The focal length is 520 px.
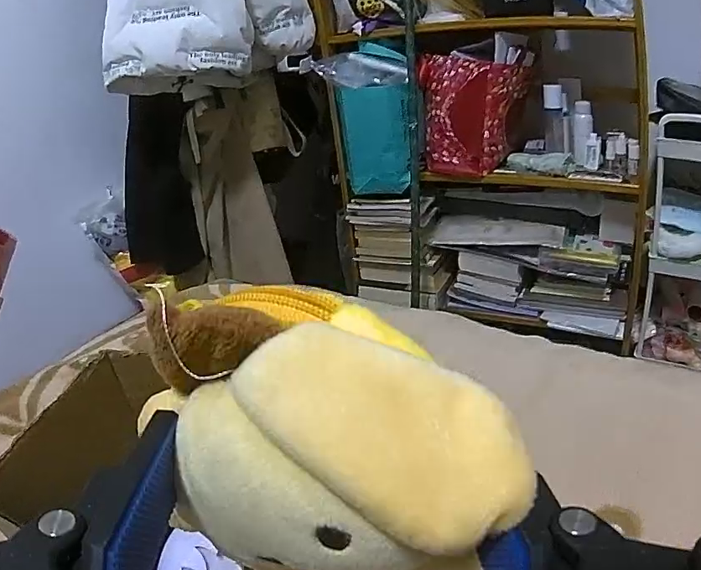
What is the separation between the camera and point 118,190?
129.9cm

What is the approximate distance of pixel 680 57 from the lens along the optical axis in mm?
928

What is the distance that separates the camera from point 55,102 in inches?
43.75

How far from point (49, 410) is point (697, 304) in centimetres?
125.3

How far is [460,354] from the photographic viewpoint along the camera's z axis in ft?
1.594

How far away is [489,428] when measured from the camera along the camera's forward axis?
0.083m

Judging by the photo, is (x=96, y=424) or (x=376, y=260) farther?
(x=376, y=260)

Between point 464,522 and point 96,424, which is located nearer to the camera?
point 464,522

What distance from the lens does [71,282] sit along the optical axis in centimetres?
124.7

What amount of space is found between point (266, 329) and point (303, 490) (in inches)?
1.37

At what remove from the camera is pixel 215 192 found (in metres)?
1.214

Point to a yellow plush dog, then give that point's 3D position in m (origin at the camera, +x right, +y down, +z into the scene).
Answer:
[353,453], at (0.001, 0.027, 0.080)

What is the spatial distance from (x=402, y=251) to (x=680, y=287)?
0.688 meters

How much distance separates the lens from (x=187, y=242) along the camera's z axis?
1.215m

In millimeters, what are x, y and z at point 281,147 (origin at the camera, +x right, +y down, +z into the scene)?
(-168, -338, 1237)

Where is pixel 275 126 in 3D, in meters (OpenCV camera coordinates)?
(-0.179, -0.383, 1.207)

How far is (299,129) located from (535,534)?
1.285 m

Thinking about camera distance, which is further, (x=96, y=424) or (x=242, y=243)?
(x=242, y=243)
